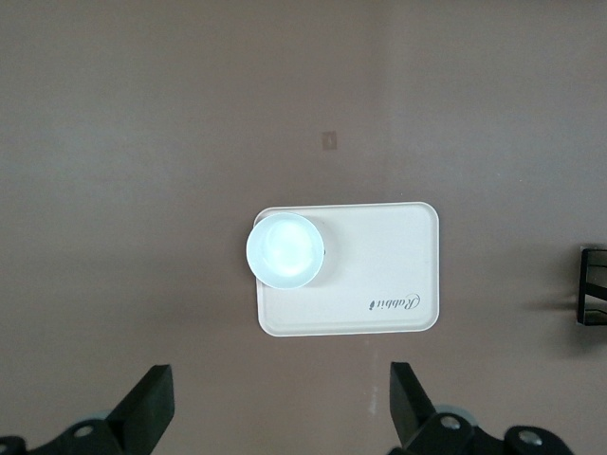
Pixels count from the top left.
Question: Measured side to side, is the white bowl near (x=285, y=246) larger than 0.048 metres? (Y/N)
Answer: Y.

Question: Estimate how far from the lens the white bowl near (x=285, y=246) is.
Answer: 59.8 centimetres.

